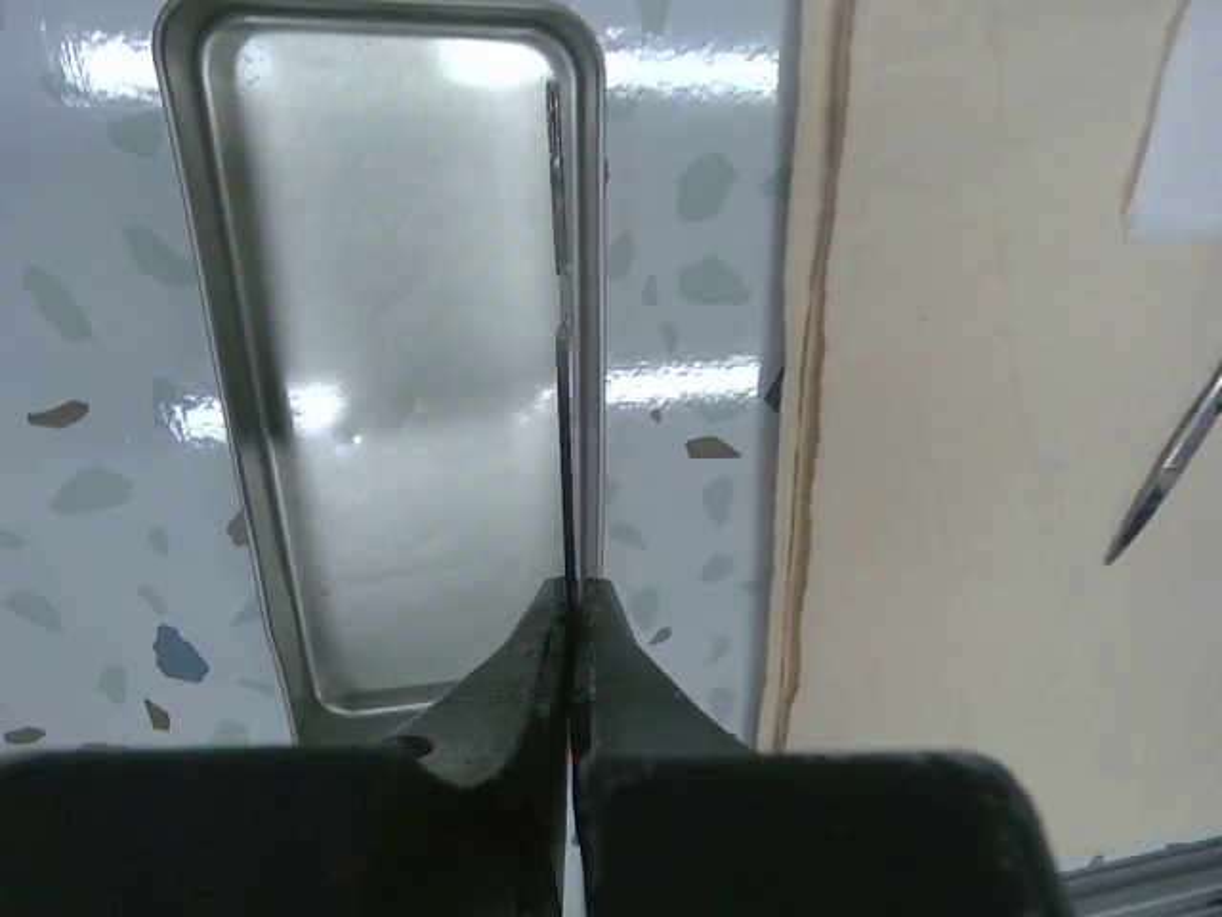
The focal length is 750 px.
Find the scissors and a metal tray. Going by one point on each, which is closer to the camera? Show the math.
Scissors: pixel (1190, 430), depth ≈ 26.4 cm
Metal tray: pixel (363, 142), depth ≈ 17.7 cm
Compare the depths: 17.7 < 26.4
Closer: metal tray
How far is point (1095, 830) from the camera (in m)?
0.352
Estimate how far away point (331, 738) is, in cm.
23.5
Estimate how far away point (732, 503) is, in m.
0.240
